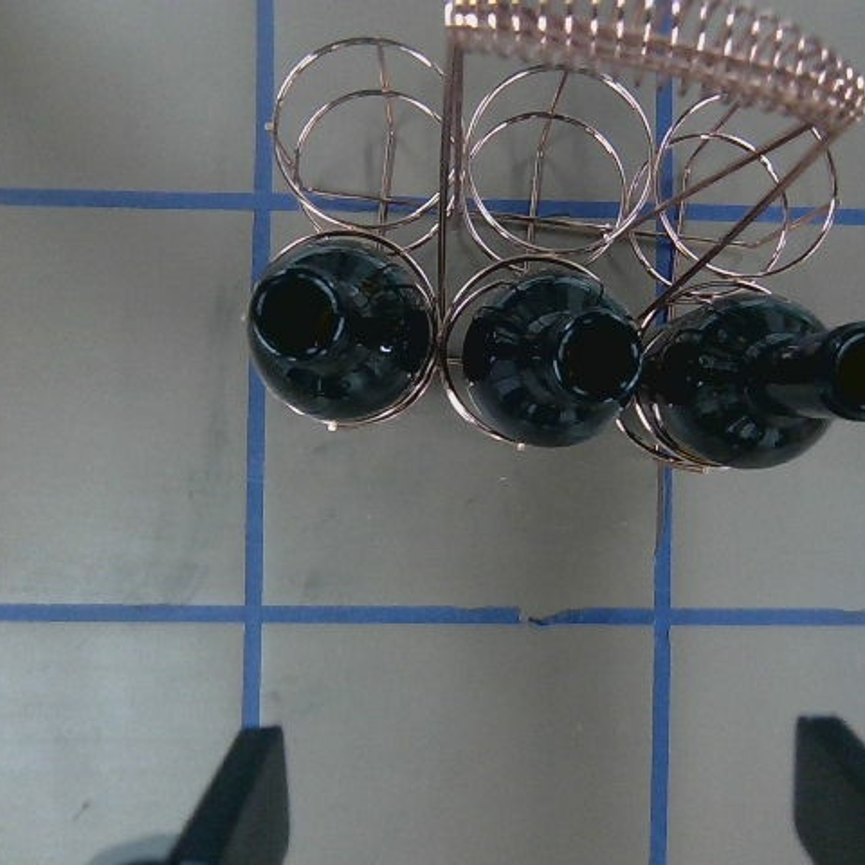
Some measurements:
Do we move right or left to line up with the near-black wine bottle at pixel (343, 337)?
Left.
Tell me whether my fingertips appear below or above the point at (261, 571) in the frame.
Below.
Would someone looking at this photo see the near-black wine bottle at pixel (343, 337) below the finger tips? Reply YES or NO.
NO.
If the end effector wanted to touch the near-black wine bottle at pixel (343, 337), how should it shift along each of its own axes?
4.8 cm left, 7.8 cm up, 8.0 cm forward.
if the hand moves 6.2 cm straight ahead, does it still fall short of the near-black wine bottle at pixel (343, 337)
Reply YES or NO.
YES.
